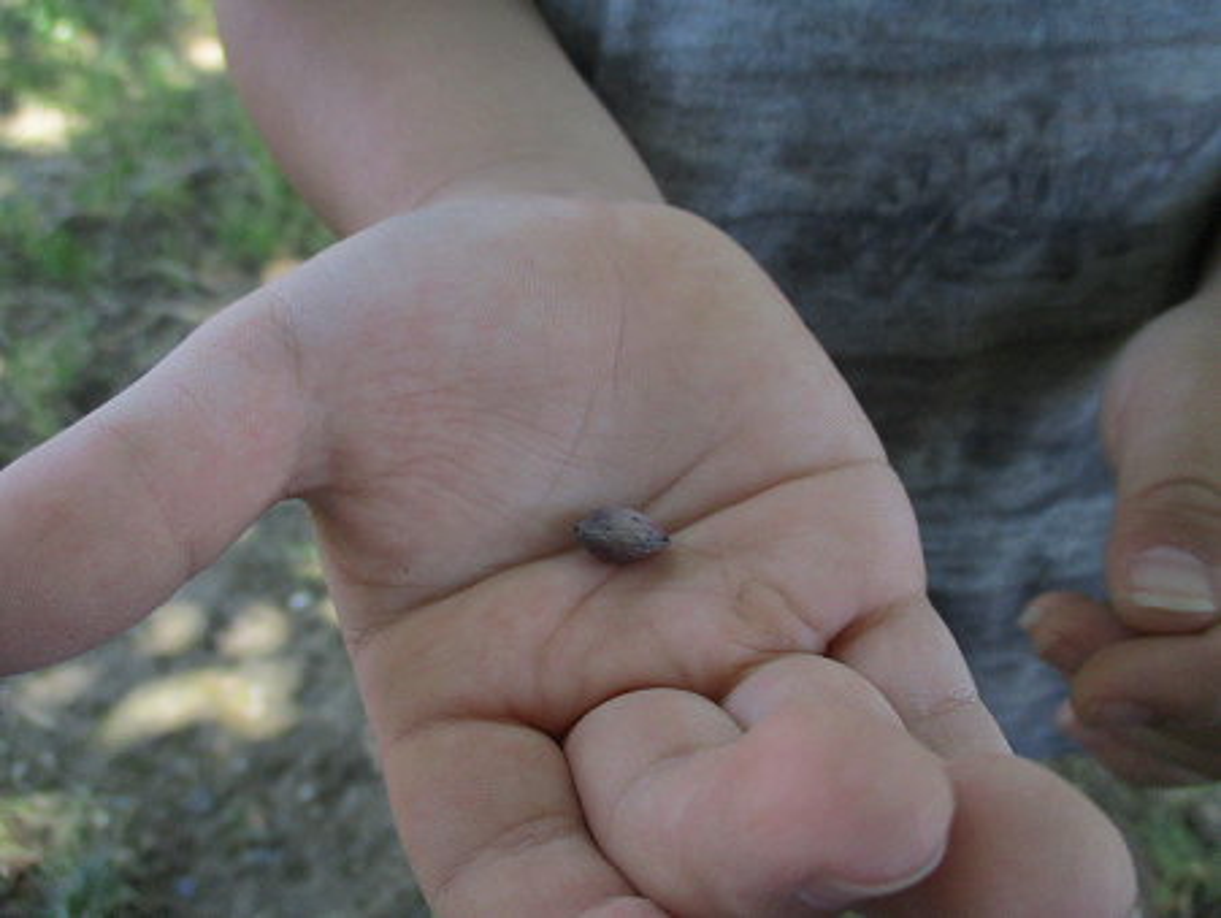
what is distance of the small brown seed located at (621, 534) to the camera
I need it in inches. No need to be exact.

7 inches.

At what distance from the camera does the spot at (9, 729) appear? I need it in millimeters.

256 millimeters.

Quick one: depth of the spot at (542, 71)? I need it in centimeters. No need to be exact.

21 centimeters.

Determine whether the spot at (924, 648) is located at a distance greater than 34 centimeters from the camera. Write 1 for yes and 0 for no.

0

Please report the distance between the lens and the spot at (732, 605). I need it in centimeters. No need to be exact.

17 centimeters.

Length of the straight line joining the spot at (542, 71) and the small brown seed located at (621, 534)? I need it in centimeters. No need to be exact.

8 centimeters.

